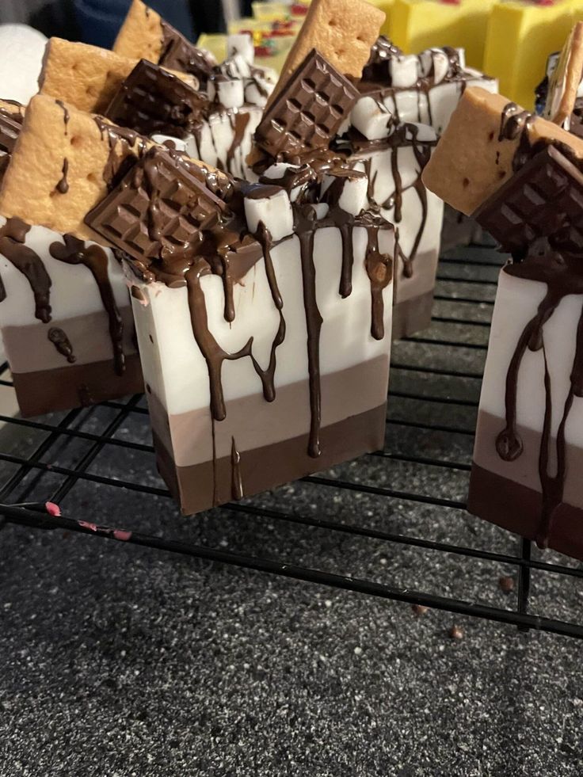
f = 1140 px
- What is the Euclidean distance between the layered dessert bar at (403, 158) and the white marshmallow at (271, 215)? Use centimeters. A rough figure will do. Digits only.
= 11
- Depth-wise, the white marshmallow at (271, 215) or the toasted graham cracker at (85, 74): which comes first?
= white marshmallow
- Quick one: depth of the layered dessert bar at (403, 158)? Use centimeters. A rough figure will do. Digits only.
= 41
